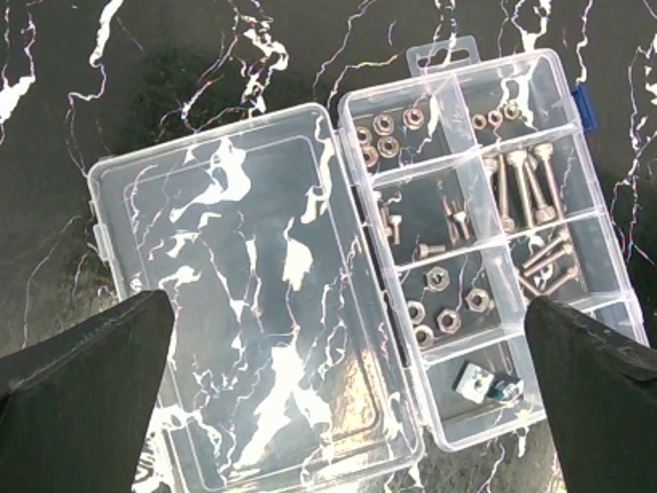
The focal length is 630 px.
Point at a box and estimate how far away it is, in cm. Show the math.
Location: (307, 379)
Endpoints: (312, 104), (422, 452)
Apparent size = √((422 - 312)² + (452 - 104)²) = 365 px
Real size ≈ 21.1 cm
Depth = focal length × real size / apparent size = 630 × 21.1 / 365 = 36.4 cm
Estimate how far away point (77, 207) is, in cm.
34.3
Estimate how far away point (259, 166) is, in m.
0.36
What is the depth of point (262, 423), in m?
0.35
